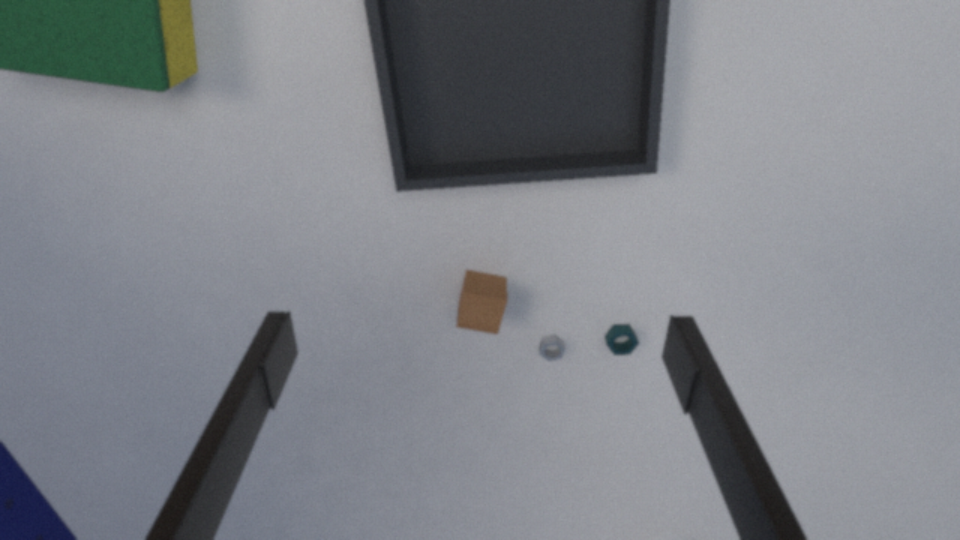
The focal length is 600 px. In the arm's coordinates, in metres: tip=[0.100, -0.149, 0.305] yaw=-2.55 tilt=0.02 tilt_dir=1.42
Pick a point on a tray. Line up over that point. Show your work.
Tray: pixel (519, 89)
Spot straight below the gripper: (488, 71)
Offset right in the image ≈ 0.017 m
Offset up in the image ≈ -0.008 m
Image right, in the arm's axes = (cos(yaw), sin(yaw)) = (cos(-2.55), sin(-2.55)) = (-0.830, -0.558)
Image up, in the arm's axes = (-sin(yaw), cos(yaw)) = (0.558, -0.830)
Move = offset right × image right + offset up × image up = 0.017 × (-0.830, -0.558) + (-0.008) × (0.558, -0.830) = (-0.019, -0.003) m
New position = tip + move = (0.100, -0.149) + (-0.019, -0.003) = (0.081, -0.152) m
Length of the move = √((-0.019)² + (-0.003)²) = 0.019 m
Lined up already (within 0.02 m)? 0.019 < 0.02, so yes
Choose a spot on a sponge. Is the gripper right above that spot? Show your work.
Sponge: pixel (101, 41)
Spot straight below the gripper: (488, 71)
Offset right in the image ≈ -0.180 m
Offset up in the image ≈ 0.021 m
Image right, in the arm's axes = (cos(yaw), sin(yaw)) = (cos(-2.55), sin(-2.55)) = (-0.830, -0.558)
Image up, in the arm's axes = (-sin(yaw), cos(yaw)) = (0.558, -0.830)
Move = offset right × image right + offset up × image up = -0.180 × (-0.830, -0.558) + 0.021 × (0.558, -0.830) = (0.161, 0.083) m
New position = tip + move = (0.100, -0.149) + (0.161, 0.083) = (0.261, -0.066) m
Length of the move = √(0.161² + 0.083²) = 0.181 m
Lined up (within 0.02 m)? 0.181 ≥ 0.02, so no
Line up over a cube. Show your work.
Cube: pixel (482, 302)
Spot straight below the gripper: (488, 71)
Offset right in the image ≈ -0.001 m
Offset up in the image ≈ -0.132 m
Image right, in the arm's axes = (cos(yaw), sin(yaw)) = (cos(-2.55), sin(-2.55)) = (-0.830, -0.558)
Image up, in the arm's axes = (-sin(yaw), cos(yaw)) = (0.558, -0.830)
Move = offset right × image right + offset up × image up = -0.001 × (-0.830, -0.558) + (-0.132) × (0.558, -0.830) = (-0.073, 0.110) m
New position = tip + move = (0.100, -0.149) + (-0.073, 0.110) = (0.027, -0.039) m
Length of the move = √((-0.073)² + 0.110²) = 0.132 m
Lined up already (within 0.02 m)? 0.132 ≥ 0.02, so no
